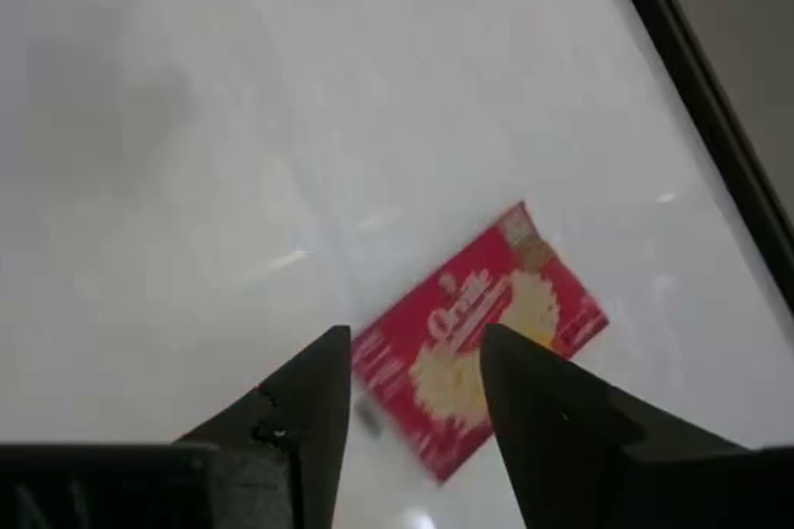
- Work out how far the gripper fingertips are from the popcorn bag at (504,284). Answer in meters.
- Approximately 0.221m.
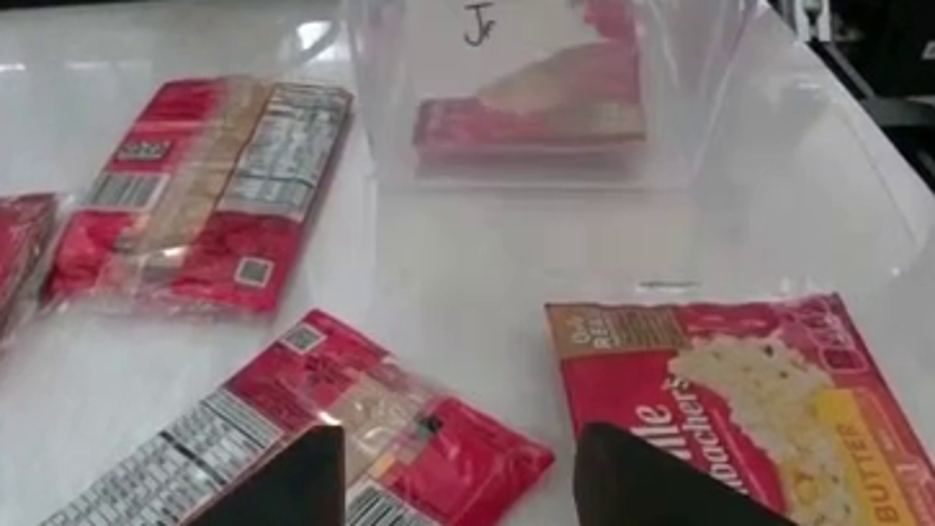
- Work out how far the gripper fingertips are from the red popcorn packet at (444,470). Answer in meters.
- Approximately 0.146m.
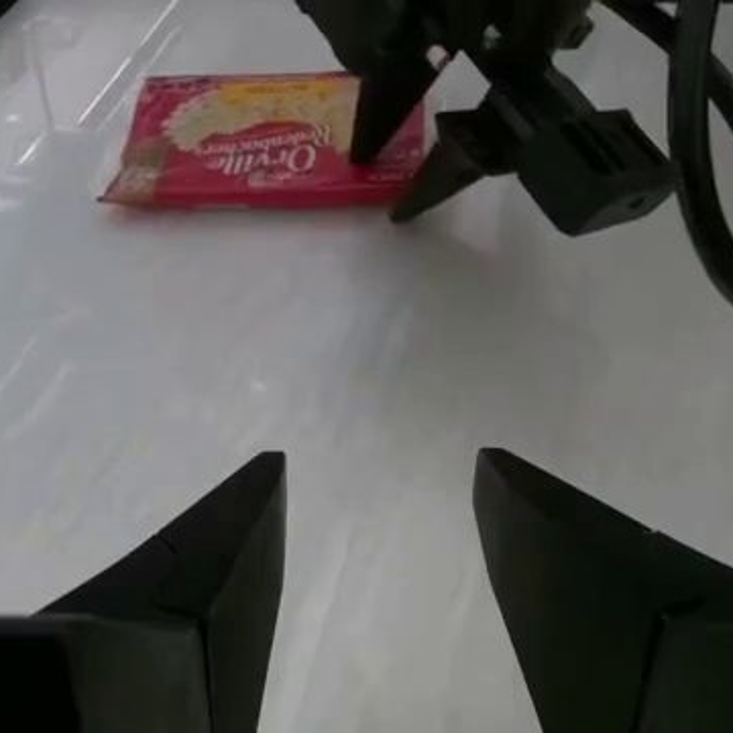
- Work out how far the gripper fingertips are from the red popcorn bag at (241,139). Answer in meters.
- Approximately 0.269m.
